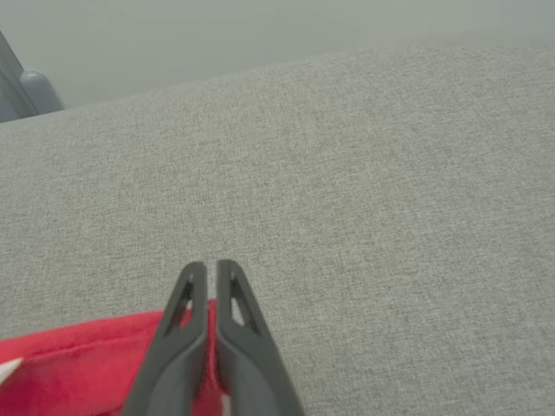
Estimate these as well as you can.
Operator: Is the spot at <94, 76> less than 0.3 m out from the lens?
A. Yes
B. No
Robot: B. No
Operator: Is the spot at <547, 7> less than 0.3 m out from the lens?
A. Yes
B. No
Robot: B. No
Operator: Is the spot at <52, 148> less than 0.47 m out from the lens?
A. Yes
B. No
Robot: A. Yes
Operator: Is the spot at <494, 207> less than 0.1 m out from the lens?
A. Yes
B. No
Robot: B. No
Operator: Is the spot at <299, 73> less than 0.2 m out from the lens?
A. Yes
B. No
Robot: B. No
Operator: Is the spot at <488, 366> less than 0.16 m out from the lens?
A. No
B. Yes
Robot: A. No
